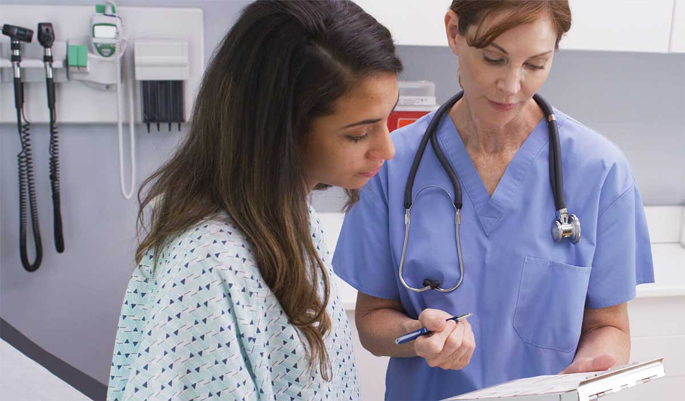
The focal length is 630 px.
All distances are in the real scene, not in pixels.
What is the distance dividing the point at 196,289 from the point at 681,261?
1762 mm

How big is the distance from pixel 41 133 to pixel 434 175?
1354mm

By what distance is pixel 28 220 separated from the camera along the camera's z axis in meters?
1.95

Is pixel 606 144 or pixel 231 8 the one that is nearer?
pixel 606 144

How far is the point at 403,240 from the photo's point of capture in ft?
3.60

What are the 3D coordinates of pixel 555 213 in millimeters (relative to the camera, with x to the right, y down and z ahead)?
(365, 22, 1070)

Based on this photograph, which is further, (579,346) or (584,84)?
(584,84)

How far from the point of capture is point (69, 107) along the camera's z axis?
1.87 meters

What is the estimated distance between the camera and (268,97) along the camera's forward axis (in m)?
0.74

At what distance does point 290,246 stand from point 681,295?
54.9 inches

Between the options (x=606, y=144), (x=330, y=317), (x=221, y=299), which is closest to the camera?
(x=221, y=299)

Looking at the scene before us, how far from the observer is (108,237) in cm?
201

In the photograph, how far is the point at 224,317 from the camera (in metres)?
0.68

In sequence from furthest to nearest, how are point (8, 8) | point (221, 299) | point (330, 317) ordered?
1. point (8, 8)
2. point (330, 317)
3. point (221, 299)

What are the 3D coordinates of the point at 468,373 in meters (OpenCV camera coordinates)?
(0.22, 0.30, 1.07)

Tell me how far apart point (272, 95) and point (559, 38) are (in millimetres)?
531

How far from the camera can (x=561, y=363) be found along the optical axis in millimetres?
1061

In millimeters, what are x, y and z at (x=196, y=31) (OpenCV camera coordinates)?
(-442, -511, 1889)

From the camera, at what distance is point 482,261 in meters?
1.08

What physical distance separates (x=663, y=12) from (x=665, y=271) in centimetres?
73

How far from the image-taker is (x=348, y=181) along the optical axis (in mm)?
841

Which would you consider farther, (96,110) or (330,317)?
(96,110)

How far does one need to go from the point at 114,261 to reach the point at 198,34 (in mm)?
776
